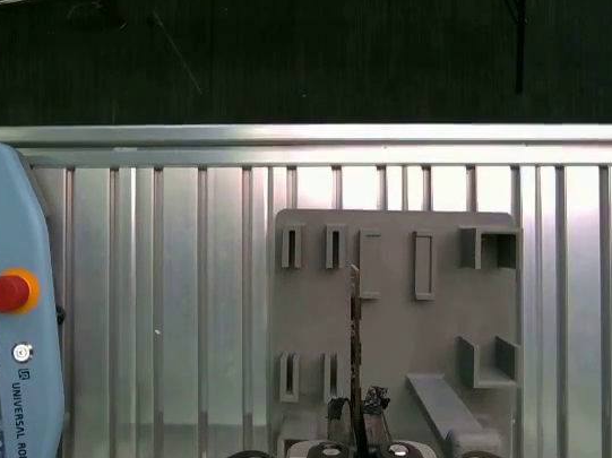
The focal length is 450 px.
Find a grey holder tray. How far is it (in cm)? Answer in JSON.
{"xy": [438, 274], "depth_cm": 38.8}
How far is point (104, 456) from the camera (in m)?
0.395
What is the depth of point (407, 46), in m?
1.210
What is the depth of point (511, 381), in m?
0.351
